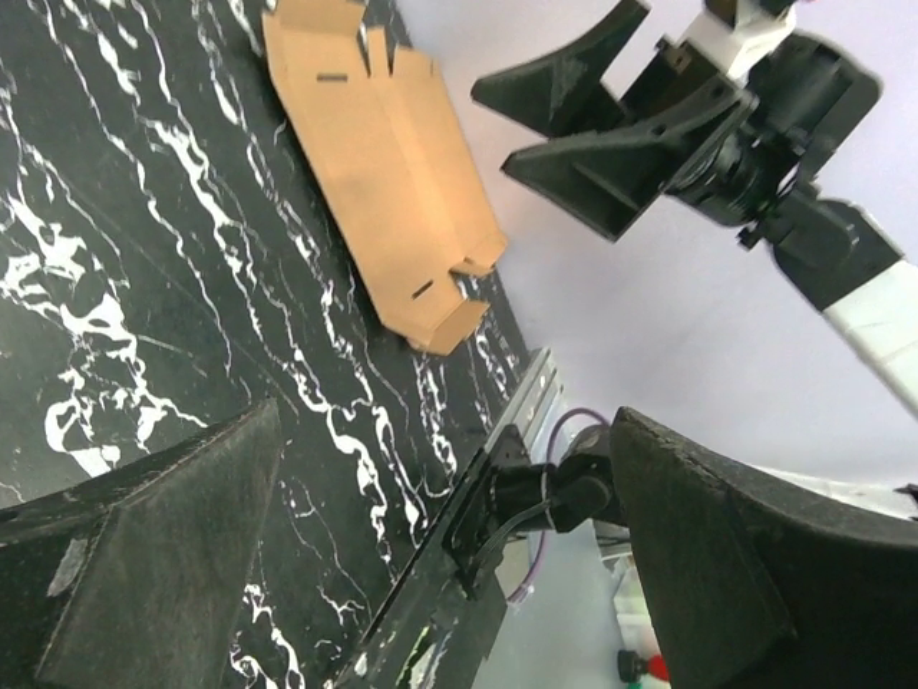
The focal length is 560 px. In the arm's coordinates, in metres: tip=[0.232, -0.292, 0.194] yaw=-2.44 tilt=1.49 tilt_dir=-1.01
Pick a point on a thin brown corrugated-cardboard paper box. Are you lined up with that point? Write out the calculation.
Thin brown corrugated-cardboard paper box: at (377, 129)
Going straight down, the gripper lands at: (65, 503)
Offset right in the picture ≈ 0.146 m
Offset up in the picture ≈ 0.379 m
Picture right, in the arm's axes = (cos(yaw), sin(yaw)) = (cos(-2.44), sin(-2.44)) = (-0.764, -0.645)
Picture up, in the arm's axes = (-sin(yaw), cos(yaw)) = (0.645, -0.764)
Move = offset right · picture right + offset up · picture up = 0.146 · (-0.764, -0.645) + 0.379 · (0.645, -0.764) = (0.133, -0.384) m
New position = tip + move = (0.232, -0.292) + (0.133, -0.384) = (0.365, -0.676) m
Distance to move = √(0.133² + (-0.384)²) = 0.406 m
Lined up (within 0.02 m)? 0.406 ≥ 0.02, so no
